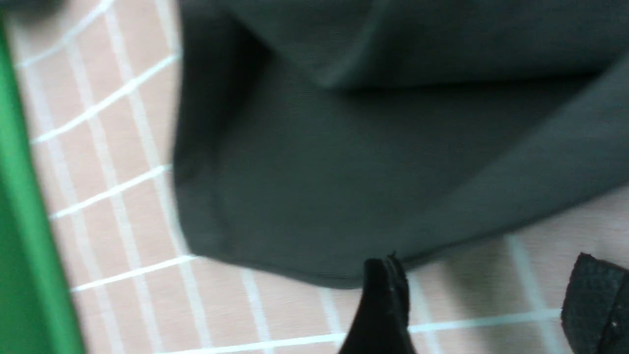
<question>Estimate the camera's range to the spot at pixel (169,183). I need it in meters. Reply in plain English.</question>
<answer>The depth is 0.214 metres.</answer>
<question>How far away from the viewer does the spot at pixel (337,235) sit in meters? Reply in plain English.</question>
<answer>Looks like 0.166 metres.</answer>
<question>Which one is more distant from the lens: the spot at pixel (611,319) or the spot at pixel (309,176)? Reply in plain English.</question>
<answer>I'd go with the spot at pixel (309,176).</answer>
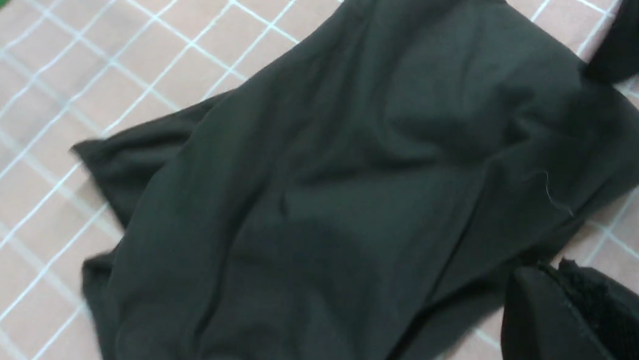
<question>Estimate the camera's range to the spot at pixel (614,263). I need it in meters. Reply in plain English.</question>
<answer>The depth is 0.329 metres.</answer>
<question>How far away from the viewer does the spot at pixel (75,241) sit in meters? Reply in plain English.</question>
<answer>Looks like 0.387 metres.</answer>
<question>Which one is more distant from the lens: the spot at pixel (129,69) or the spot at pixel (320,333)? Reply in plain English.</question>
<answer>I'd go with the spot at pixel (129,69).</answer>
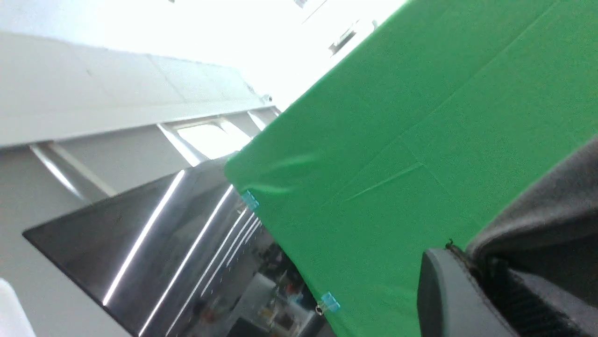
<question>Estimate the camera's range to the spot at pixel (333,15). I need it in meters. Reply in plain English.</question>
<answer>The depth is 4.790 metres.</answer>
<question>How far away from the viewer does the spot at pixel (342,23) sit in meters? Reply in plain English.</question>
<answer>Looks like 4.778 metres.</answer>
<question>Which one is more distant from the lens: the spot at pixel (527,300) or the spot at pixel (256,59)? Reply in plain English.</question>
<answer>I'd go with the spot at pixel (256,59).</answer>
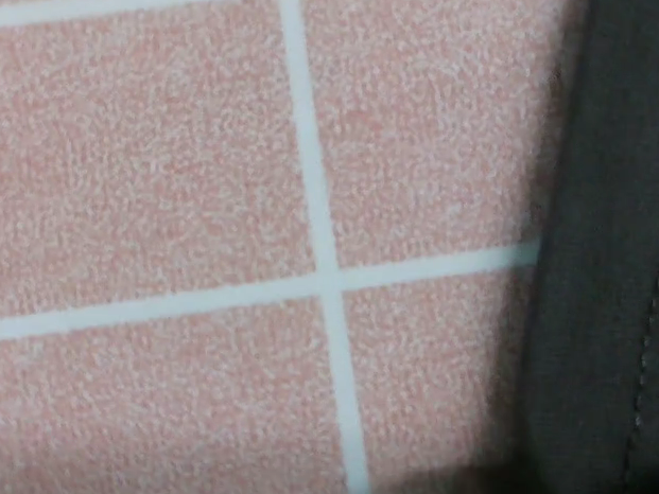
<question>Estimate the camera's range to the spot at pixel (47,71). I need it in meters. Reply in plain English.</question>
<answer>The depth is 0.114 metres.</answer>
<question>How far away from the viewer does the spot at pixel (71,23) sit in meters? Reply in plain English.</question>
<answer>Looks like 0.114 metres.</answer>
